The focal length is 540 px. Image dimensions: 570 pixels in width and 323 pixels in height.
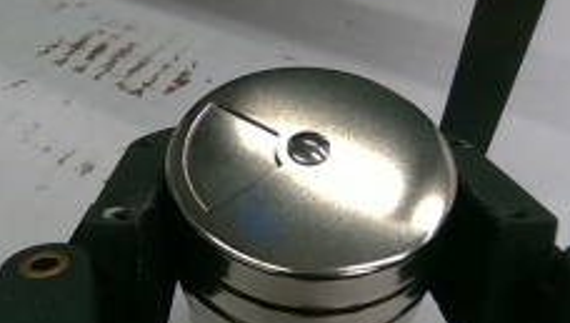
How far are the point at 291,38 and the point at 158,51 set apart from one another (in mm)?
59

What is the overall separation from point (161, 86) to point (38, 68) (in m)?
0.056

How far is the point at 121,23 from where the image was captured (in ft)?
0.820

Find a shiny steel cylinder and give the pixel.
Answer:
(306,226)

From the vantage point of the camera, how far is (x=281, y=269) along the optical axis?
2.46 inches

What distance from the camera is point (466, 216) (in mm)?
82

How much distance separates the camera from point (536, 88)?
220 millimetres

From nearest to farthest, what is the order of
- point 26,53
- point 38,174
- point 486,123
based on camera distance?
point 486,123
point 38,174
point 26,53

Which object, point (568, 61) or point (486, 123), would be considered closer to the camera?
point (486, 123)

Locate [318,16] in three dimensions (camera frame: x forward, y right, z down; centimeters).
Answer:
(25.5, 1.5, -6.8)

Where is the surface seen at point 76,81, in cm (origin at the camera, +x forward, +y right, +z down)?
(21.8, -8.7, -3.3)

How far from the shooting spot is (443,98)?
214 millimetres

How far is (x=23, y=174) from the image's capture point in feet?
0.596

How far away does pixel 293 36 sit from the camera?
24.3cm

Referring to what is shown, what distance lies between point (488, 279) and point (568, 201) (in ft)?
0.393

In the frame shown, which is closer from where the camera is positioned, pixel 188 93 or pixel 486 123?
pixel 486 123

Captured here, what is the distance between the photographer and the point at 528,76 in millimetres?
225

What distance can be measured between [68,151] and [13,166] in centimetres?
1.9
